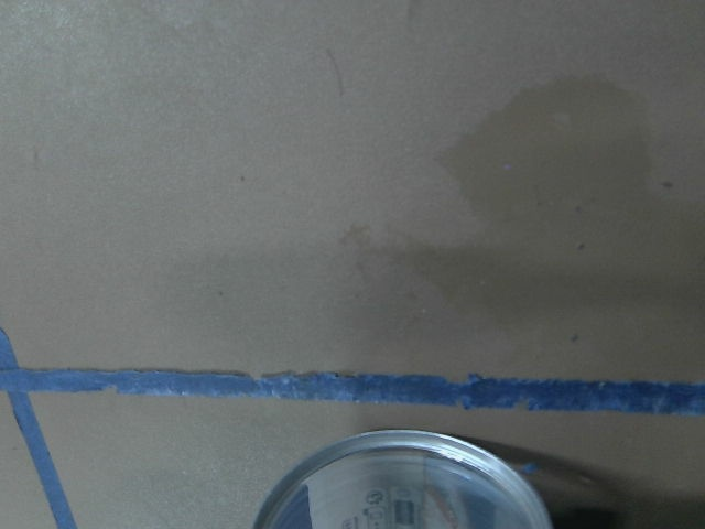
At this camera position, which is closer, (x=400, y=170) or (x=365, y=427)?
(x=400, y=170)

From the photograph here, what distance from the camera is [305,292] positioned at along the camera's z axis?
0.154m

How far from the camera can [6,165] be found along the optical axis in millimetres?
164

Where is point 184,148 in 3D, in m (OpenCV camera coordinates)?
(-0.049, -0.034, 0.148)

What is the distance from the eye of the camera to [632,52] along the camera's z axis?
11.5cm

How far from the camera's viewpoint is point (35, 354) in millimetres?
188

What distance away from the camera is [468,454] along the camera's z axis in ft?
0.496

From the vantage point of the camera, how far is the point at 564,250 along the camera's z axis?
13.2 centimetres

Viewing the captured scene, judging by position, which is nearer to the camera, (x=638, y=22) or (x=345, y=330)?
(x=638, y=22)

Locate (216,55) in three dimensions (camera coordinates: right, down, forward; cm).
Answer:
(-3.7, -5.7, 13.7)

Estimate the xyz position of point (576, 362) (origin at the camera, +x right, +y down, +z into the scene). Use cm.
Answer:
(6.2, 2.6, 14.1)

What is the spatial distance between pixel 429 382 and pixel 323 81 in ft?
0.298

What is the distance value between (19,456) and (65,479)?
2.2 cm

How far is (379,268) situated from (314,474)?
2.67 inches

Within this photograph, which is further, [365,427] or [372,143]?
[365,427]

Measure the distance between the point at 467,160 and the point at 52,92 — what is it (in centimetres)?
12.3

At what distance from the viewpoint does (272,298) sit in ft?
0.516

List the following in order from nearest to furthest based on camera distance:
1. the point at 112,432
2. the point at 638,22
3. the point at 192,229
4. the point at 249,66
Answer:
the point at 638,22, the point at 249,66, the point at 192,229, the point at 112,432

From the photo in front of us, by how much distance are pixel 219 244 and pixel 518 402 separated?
100 mm

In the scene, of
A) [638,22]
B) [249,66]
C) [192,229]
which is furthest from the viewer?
[192,229]

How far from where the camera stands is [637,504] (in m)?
0.151

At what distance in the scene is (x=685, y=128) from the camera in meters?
0.118

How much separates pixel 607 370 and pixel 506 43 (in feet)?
0.294
